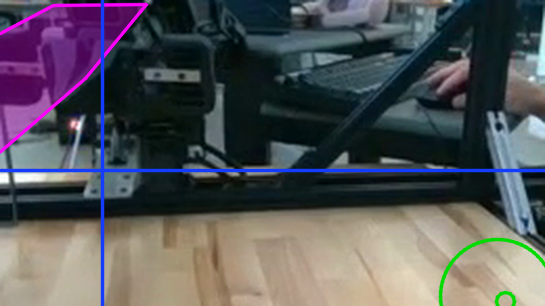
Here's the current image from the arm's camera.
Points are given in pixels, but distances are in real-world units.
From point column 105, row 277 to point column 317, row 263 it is 139 millimeters.
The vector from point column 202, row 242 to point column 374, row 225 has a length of 131 millimeters.
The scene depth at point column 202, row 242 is 488 millimeters.
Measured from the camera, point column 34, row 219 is 539 millimeters away.
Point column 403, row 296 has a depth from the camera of 416 millimeters.
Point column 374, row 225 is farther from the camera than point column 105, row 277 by 76 millimeters.
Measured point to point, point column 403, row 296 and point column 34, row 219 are 296 millimeters apart.
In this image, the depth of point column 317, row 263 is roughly 457 millimeters.
